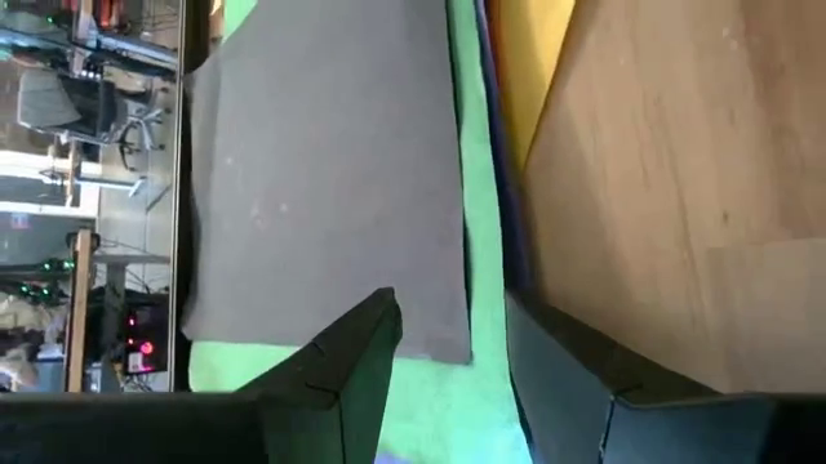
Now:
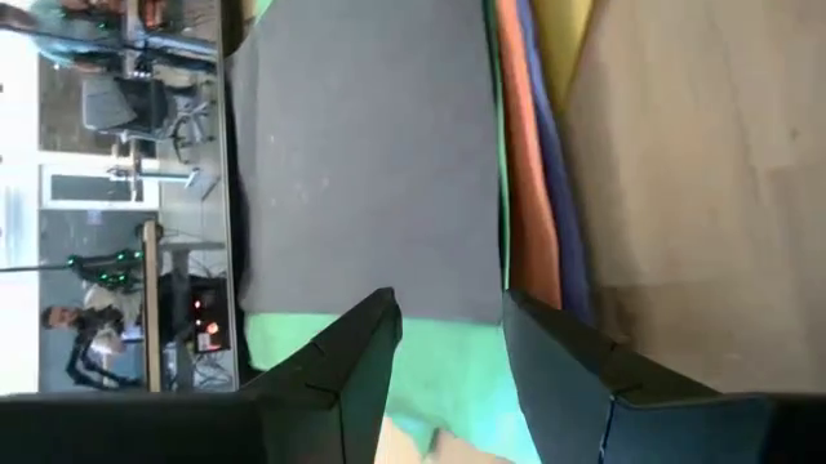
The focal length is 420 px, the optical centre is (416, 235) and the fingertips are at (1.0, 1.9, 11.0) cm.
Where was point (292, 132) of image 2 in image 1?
[251, 154]
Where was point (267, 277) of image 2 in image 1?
[215, 302]
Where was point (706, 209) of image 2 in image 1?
[650, 274]
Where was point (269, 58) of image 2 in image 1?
[233, 79]
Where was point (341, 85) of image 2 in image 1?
[305, 117]
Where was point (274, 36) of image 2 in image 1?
[240, 58]
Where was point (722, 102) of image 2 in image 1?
[666, 181]
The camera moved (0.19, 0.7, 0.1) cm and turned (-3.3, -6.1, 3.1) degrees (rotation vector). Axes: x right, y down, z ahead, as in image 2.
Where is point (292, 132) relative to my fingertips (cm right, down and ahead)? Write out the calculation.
Same point in image 1: (251, 154)
Lens distortion: small
Corrected for the turn = (251, 154) rotated by (3.3, 6.1, -3.1) degrees = (294, 140)
Disparity in y = 140 − 132 = 8 px, too small to triangulate
Estimated depth ≈ 27.4 cm
Right of the camera = (x − centre x) × depth / focal length = (292 − 416) × 27.4 / 420 = -8.1 cm
Down from the camera = (y − centre y) × depth / focal length = (132 − 235) × 27.4 / 420 = -6.7 cm
Offset = (right, down, depth) − fingertips = (-8.1, -6.7, 27.4) − (1.0, 1.9, 11.0) = (-9.1, -8.6, 16.4) cm
Would closing now pinch that exact spot? no
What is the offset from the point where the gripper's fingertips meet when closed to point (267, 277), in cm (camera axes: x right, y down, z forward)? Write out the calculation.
Same point in image 1: (215, 302)
Lens distortion: small
Corrected for the turn = (215, 302) rotated by (3.3, 6.1, -3.1) degrees = (272, 284)
Disparity in y = 284 − 277 = 7 px, too small to triangulate
Estimated depth ≈ 31.8 cm
Right of the camera = (x − centre x) × depth / focal length = (267 − 416) × 31.8 / 420 = -11.3 cm
Down from the camera = (y − centre y) × depth / focal length = (277 − 235) × 31.8 / 420 = 3.2 cm
Offset = (right, down, depth) − fingertips = (-11.3, 3.2, 31.8) − (1.0, 1.9, 11.0) = (-12.3, 1.3, 20.8) cm
Would closing now pinch that exact spot? no
